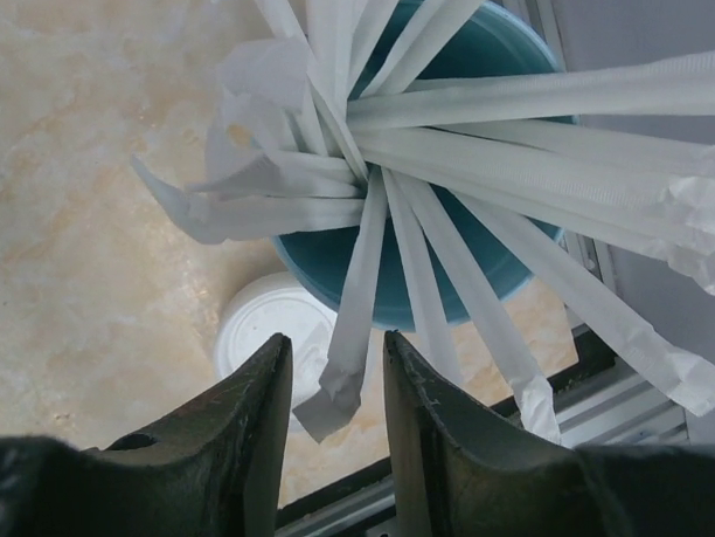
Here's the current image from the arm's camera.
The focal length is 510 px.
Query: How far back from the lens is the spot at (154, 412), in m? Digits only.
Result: 0.33
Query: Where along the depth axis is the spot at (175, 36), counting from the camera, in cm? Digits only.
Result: 27
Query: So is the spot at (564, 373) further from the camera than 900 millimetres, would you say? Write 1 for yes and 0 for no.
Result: 0
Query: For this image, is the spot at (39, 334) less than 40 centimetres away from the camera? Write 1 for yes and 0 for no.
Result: 1
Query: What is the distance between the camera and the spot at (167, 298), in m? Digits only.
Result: 0.31
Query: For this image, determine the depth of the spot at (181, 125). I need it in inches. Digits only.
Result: 11
